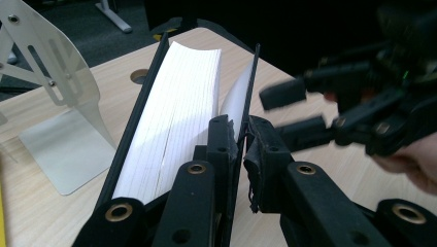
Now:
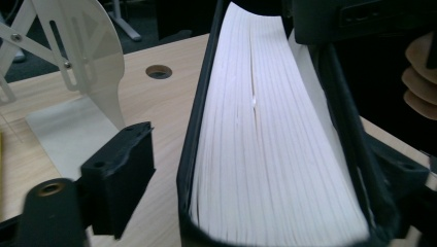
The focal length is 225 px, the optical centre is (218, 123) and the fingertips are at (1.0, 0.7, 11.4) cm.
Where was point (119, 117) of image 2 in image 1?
[103, 129]
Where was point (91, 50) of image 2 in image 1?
[72, 67]
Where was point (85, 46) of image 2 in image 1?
[66, 64]
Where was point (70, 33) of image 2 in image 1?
[49, 55]
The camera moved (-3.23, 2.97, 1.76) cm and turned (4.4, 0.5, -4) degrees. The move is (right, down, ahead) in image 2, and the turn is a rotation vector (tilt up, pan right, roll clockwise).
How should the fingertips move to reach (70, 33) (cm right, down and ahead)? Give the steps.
Match in image 1: (49, 55)
Lens distortion: small
Without the rotation = (49, 55) rotated by (-4.4, -0.5, 4) degrees = (54, 62)
Parallax in y = 62 − 33 = 29 px
Pixels from centre = 62 − 123 = -61 px
Depth = (focal length × move down − pixels from centre × move ahead) / parallax = (225 × 2.97 − (-61) × 1.76) / 29 = (668.25 − (-107.36)) / 29 = 775.61 / 29 = 26.7 cm
Right of the camera ≈ -17.8 cm
Down from the camera ≈ -10.9 cm
Offset = (right, down, depth) − fingertips = (-17.8, -10.9, 26.7) − (1.0, 0.7, 11.4) = (-18.8, -11.6, 15.3) cm
Is that point where the fingertips would close? no
